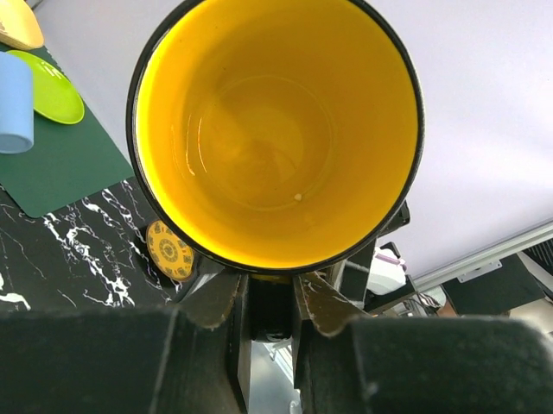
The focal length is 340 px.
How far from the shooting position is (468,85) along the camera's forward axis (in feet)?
2.259

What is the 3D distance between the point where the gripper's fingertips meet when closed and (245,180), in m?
0.036

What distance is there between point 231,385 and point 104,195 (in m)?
0.666

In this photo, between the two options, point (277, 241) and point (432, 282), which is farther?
point (432, 282)

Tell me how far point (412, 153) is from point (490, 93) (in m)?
0.741

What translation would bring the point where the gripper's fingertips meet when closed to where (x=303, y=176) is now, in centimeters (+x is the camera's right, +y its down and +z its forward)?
(1.4, -3.5, 0.6)

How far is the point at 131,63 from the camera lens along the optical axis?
76.0 centimetres

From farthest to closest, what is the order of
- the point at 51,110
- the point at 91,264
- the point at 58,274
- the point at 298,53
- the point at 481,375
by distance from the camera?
the point at 51,110
the point at 91,264
the point at 58,274
the point at 298,53
the point at 481,375

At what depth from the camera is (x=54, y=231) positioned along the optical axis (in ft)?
1.690

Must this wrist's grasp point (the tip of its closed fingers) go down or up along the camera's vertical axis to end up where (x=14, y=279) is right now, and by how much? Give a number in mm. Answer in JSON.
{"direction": "down", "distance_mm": 70}

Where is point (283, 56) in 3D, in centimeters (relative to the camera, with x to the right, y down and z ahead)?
(0.2, -6.0, 13.0)

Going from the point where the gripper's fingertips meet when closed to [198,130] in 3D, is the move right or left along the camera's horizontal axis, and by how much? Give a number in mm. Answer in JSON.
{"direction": "left", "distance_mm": 31}

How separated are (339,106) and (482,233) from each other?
0.809 metres

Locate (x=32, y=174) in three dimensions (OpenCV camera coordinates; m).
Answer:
(-0.388, -0.056, 0.527)

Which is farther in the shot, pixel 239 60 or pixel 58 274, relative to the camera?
pixel 58 274

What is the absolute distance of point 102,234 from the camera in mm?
596

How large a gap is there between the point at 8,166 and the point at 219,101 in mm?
518

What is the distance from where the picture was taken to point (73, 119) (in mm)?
653

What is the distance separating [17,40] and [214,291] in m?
0.756

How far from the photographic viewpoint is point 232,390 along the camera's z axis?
0.231 feet

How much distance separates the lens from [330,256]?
0.111 meters

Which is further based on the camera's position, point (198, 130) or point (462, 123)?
point (462, 123)

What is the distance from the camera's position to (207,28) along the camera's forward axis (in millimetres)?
106

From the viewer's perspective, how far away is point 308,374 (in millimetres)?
78

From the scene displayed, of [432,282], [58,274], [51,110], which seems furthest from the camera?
[432,282]

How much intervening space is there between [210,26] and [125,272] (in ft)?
1.909

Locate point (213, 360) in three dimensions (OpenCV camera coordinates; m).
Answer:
(-0.010, 0.023, 0.051)
